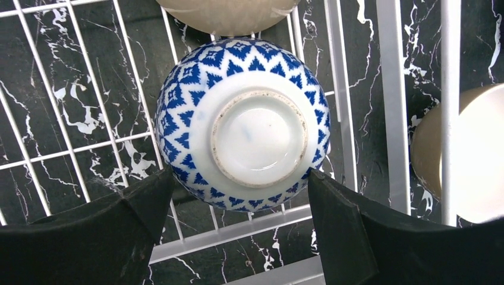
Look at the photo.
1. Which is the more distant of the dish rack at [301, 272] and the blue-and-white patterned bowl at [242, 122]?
the dish rack
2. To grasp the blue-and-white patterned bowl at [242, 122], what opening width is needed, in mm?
92 millimeters
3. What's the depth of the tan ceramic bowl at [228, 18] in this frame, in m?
0.141 meters
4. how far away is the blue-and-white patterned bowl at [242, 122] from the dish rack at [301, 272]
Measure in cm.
8.9 centimeters
